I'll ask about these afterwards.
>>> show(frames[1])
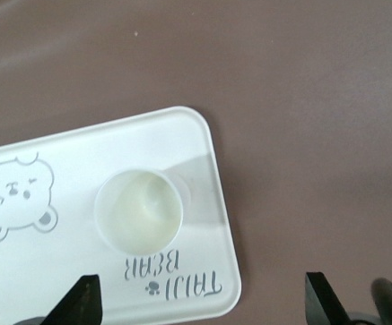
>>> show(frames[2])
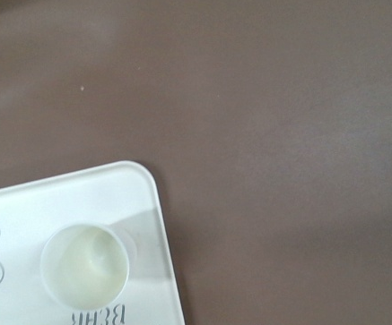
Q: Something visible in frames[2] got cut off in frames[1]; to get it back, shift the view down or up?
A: Up.
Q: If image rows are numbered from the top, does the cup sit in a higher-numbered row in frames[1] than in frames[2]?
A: No.
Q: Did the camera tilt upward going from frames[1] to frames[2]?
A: Yes.
